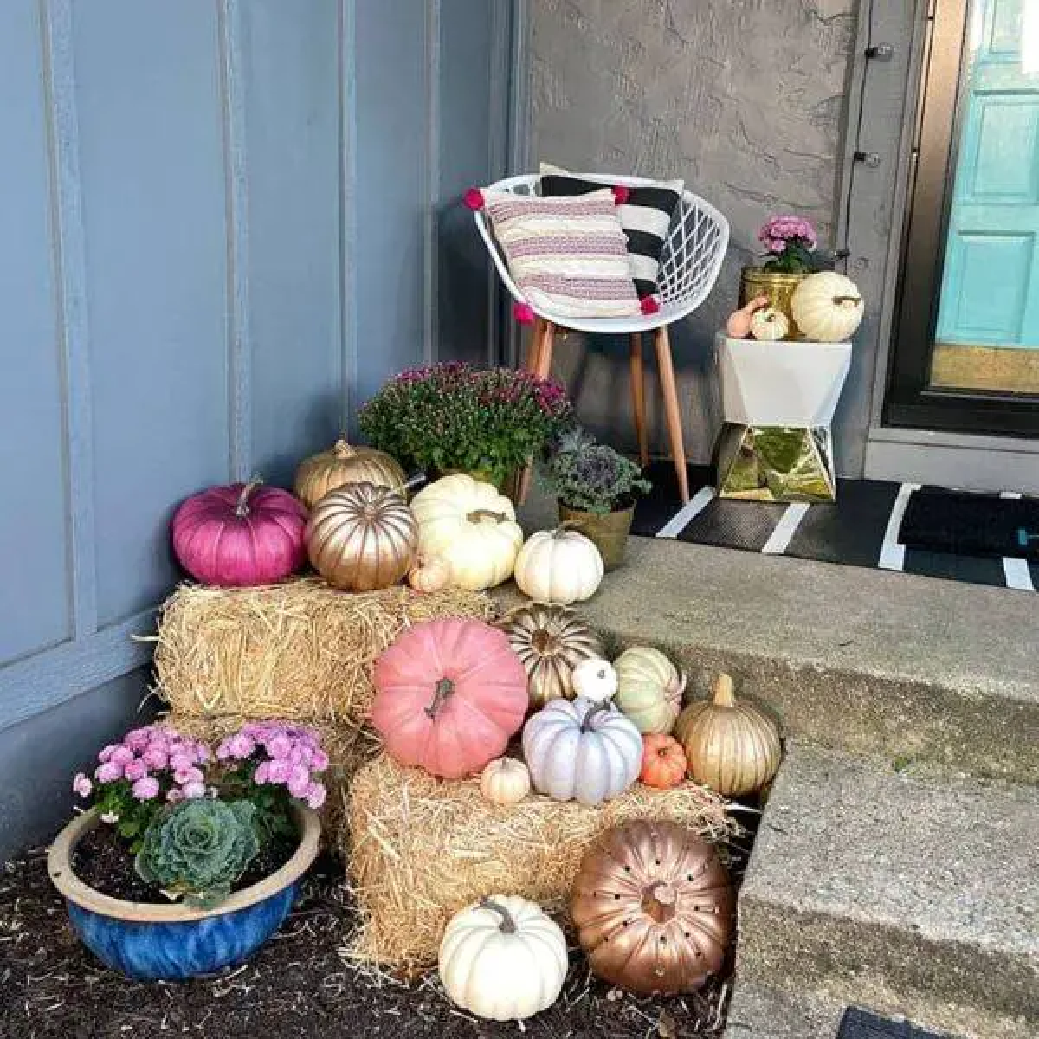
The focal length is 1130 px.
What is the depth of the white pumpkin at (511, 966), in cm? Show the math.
Edges: (437, 957), (568, 957)
True size ≈ 20.0 cm
Size in the image = 568 - 437 = 131 px
Depth = focal length · true size / size in the image = 1130 · 20.0 / 131 = 172.5 cm
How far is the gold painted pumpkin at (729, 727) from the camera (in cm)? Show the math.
Edges: (686, 706), (766, 787)
True size ≈ 21.1 cm
Size in the image = √((766 - 686)² + (787 - 706)²) = 114 px
Depth = focal length · true size / size in the image = 1130 · 21.1 / 114 = 209.1 cm
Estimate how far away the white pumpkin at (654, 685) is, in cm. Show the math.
Edges: (647, 645), (647, 735)
True size ≈ 17.0 cm
Size in the image = 735 - 645 = 90 px
Depth = focal length · true size / size in the image = 1130 · 17.0 / 90 = 213.4 cm
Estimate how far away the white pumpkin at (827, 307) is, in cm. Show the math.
Edges: (791, 307), (864, 307)
True size ≈ 20.5 cm
Size in the image = 864 - 791 = 73 px
Depth = focal length · true size / size in the image = 1130 · 20.5 / 73 = 317.3 cm
